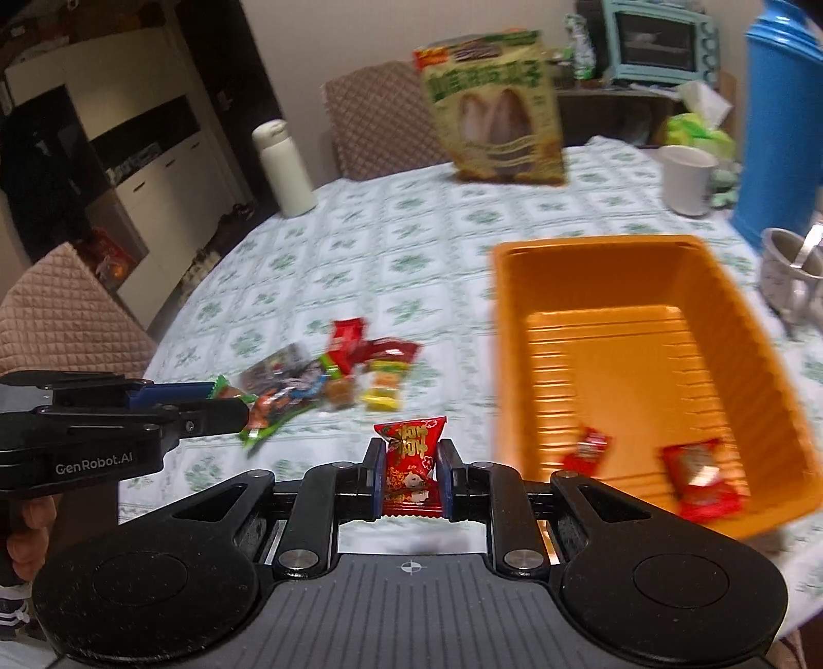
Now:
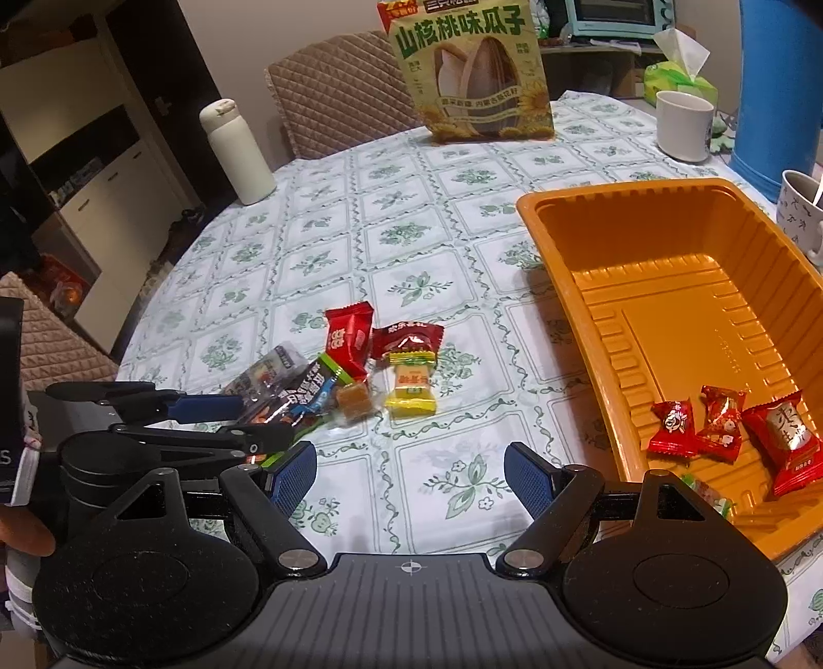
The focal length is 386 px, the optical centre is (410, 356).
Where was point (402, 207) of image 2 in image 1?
[416, 239]
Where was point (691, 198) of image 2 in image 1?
[659, 253]
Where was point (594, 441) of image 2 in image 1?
hidden
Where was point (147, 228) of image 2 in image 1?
[198, 217]
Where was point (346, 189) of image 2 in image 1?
[374, 216]
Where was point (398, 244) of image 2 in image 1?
[404, 272]
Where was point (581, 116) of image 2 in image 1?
[599, 164]
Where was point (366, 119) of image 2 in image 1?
[412, 143]
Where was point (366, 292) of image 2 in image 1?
[371, 309]
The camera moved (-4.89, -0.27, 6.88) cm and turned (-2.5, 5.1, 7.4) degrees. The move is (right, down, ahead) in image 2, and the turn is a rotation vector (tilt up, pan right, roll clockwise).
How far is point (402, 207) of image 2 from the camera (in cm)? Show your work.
Match in image 1: (416, 239)
Lens distortion: small
Without the rotation = (416, 239) rotated by (2.5, -5.1, -7.4) degrees = (365, 222)
Parallax in x = 365 − 402 = -37 px
Pixels from centre = 365 − 410 = -45 px
Depth = (focal length × move right − pixels from centre × move ahead) / parallax = (386 × (-4.89) − (-45) × 6.88) / (-37) = (-1887.54 − (-309.6)) / (-37) = -1577.94 / (-37) = 42.6 cm
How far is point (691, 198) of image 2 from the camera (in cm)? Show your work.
Match in image 1: (659, 253)
Lens distortion: too large to triangulate
Depth by eye ≈ 23.9 cm
